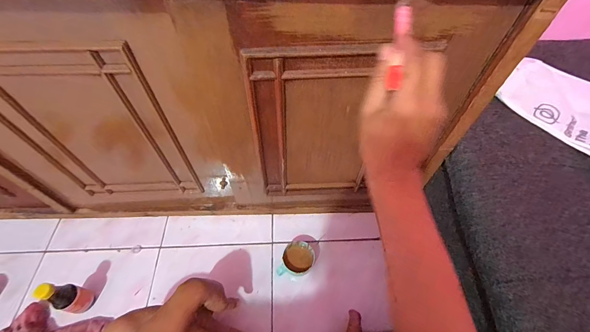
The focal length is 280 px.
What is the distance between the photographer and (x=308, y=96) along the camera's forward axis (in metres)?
0.472

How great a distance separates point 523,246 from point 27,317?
1.077 meters

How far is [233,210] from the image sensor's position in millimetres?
816

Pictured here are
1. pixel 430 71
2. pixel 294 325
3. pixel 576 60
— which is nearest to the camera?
pixel 430 71

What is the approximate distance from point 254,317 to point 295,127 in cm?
47.8

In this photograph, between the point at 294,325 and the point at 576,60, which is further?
the point at 576,60

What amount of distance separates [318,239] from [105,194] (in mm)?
590

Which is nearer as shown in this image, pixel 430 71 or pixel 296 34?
pixel 430 71

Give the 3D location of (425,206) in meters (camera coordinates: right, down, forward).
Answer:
(0.145, 0.045, 0.310)

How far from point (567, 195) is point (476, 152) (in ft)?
0.535

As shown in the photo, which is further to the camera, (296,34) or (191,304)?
(191,304)

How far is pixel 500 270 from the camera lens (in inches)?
17.21

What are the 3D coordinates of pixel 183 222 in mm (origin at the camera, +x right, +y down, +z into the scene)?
(-325, 165, 815)

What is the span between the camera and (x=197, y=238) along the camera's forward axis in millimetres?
795

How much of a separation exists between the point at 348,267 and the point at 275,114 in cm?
46.7

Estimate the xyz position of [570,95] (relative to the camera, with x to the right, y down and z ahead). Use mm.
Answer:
(597, -154, 607)

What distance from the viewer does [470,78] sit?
446 mm

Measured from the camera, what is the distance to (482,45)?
0.405 metres

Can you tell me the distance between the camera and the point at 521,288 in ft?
1.377

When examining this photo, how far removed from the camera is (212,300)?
54.5cm

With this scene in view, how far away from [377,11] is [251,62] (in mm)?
178

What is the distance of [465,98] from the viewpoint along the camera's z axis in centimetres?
47.4

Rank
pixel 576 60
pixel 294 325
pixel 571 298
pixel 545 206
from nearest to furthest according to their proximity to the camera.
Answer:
pixel 571 298
pixel 545 206
pixel 294 325
pixel 576 60
